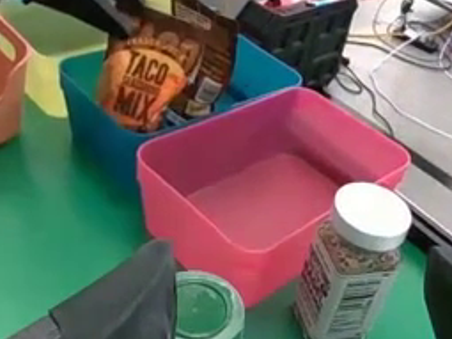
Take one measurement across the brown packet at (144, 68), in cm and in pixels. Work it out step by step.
True size ~ 6.6 cm
Endpoints: (108, 50), (182, 89)
Size in the image = sqrt((182 - 108)**2 + (89 - 50)**2) = 84 px
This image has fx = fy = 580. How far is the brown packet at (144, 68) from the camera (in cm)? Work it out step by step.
Depth = focal length * true size / size in the image = 580 * 6.6 / 84 = 45.6 cm
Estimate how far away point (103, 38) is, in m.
0.64
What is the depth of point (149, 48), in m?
0.46
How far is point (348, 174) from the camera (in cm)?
50.4
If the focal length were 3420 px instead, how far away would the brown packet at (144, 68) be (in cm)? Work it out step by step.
Depth = focal length * true size / size in the image = 3420 * 6.6 / 84 = 268.7 cm
